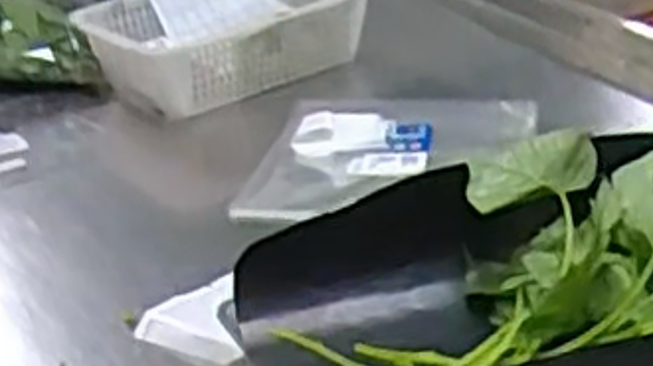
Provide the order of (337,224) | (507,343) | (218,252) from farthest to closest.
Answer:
(218,252), (337,224), (507,343)

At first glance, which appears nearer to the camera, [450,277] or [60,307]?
[450,277]

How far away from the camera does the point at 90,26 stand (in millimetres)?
1352

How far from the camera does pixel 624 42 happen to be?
1420mm

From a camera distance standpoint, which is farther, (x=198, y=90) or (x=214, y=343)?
(x=198, y=90)

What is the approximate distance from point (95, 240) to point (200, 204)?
0.610 ft

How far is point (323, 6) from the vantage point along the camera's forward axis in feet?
4.48

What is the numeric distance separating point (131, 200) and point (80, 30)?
22.2 cm

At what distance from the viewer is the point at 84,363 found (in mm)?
986

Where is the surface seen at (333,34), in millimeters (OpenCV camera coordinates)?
(7, -158, 1384)

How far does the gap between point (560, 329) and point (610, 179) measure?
115 mm

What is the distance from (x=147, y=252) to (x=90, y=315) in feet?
0.33

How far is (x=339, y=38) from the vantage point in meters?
1.39

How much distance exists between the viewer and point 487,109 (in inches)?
51.00

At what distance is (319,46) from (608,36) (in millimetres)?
335

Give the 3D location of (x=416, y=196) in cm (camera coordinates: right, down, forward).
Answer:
(5.3, 0.8, 76.7)

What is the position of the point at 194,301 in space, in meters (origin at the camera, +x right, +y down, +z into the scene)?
(-0.103, 0.093, 1.009)

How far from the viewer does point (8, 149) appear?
4.275 feet

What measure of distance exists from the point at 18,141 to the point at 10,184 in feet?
0.29

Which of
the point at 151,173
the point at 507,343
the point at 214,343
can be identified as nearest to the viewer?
the point at 507,343

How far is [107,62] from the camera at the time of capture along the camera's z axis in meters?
1.36

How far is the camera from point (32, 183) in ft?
4.06

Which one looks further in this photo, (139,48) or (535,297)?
(139,48)
